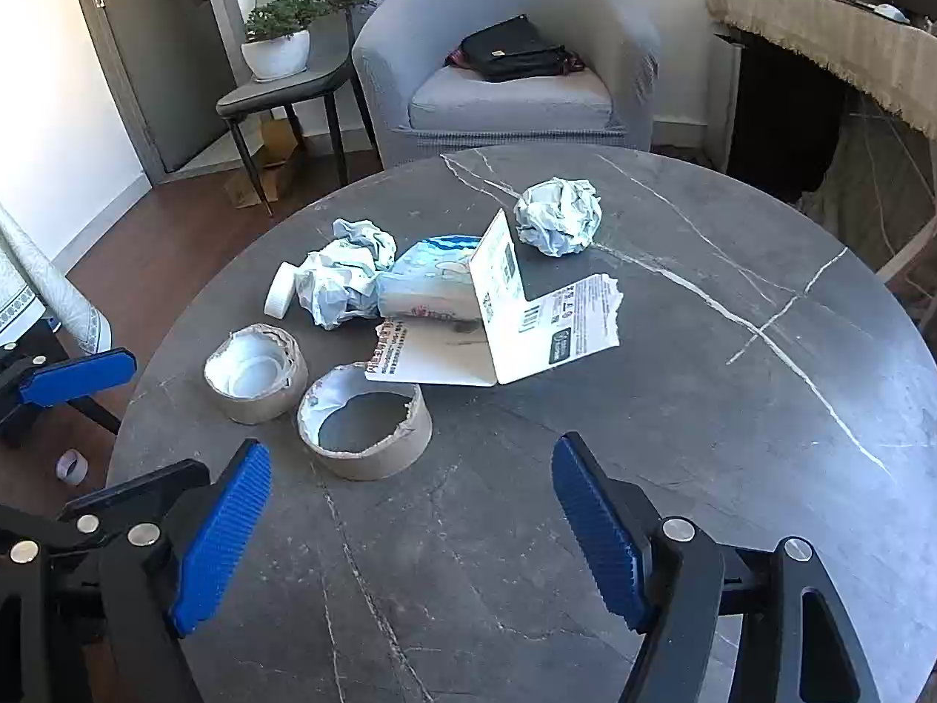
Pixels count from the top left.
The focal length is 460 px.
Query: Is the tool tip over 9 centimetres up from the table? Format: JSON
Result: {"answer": false}
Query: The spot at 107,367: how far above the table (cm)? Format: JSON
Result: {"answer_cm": 4.7}
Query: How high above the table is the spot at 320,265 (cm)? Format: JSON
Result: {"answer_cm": 2.8}
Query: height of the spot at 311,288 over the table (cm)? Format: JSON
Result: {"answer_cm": 2.4}
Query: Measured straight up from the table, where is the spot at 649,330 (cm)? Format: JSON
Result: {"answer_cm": 0.0}
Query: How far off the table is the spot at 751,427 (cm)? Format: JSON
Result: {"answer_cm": 0.0}
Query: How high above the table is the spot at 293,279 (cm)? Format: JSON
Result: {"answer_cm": 2.3}
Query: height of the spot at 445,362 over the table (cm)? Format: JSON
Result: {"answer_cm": 2.0}
